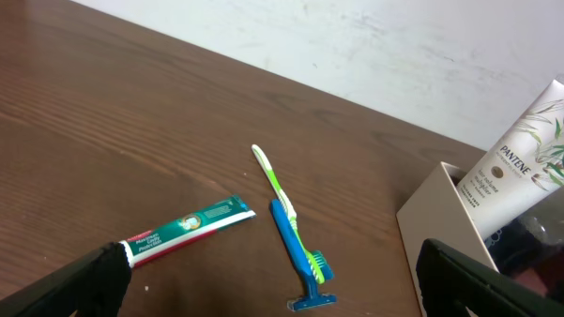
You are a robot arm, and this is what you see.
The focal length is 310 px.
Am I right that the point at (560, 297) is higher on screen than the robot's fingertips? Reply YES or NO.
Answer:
NO.
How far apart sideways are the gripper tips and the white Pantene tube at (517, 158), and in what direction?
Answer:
Roughly 8.3 inches right for the white Pantene tube at (517, 158).
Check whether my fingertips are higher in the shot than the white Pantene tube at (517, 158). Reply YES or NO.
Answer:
NO.
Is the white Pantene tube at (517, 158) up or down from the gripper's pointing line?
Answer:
For pointing at the white Pantene tube at (517, 158), the required vertical shift in the end effector's frame is down.
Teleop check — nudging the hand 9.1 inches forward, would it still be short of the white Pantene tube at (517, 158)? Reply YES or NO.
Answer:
NO
